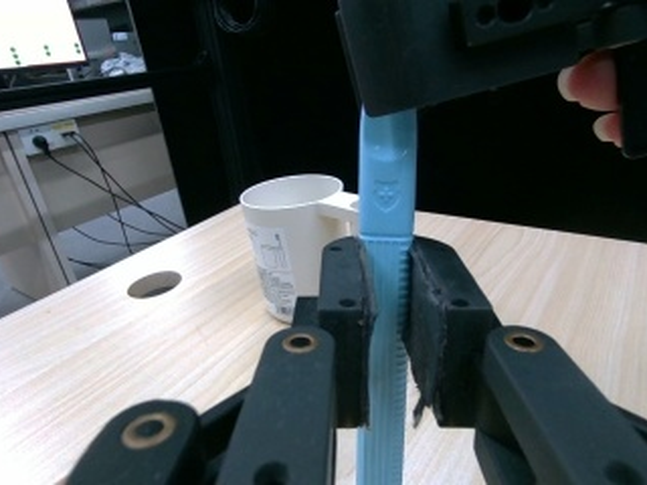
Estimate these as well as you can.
**Question:** Report the depth value at the spot at [589, 443]. In cm, please. Answer in a sentence.
**Answer:** The scene depth at the spot at [589, 443] is 5 cm.

**Question:** Distance from camera: which is greater, the spot at [385, 364] or the spot at [94, 132]? Answer in a sentence.
**Answer:** Depth comparison of the spot at [385, 364] and the spot at [94, 132]: the farther is the spot at [94, 132].

**Question:** Taking the spot at [603, 366] as the reference, how far behind it is the spot at [27, 277] in depth, in cm? Answer in a sentence.
**Answer:** Taking the spot at [603, 366] as the reference, the spot at [27, 277] is farther away by 133 cm.

**Question:** Which of the spot at [381, 384] and the spot at [306, 277] is at the front, depth-wise? Answer in a sentence.
**Answer:** Of the spot at [381, 384] and the spot at [306, 277], the camera is closer to the spot at [381, 384].

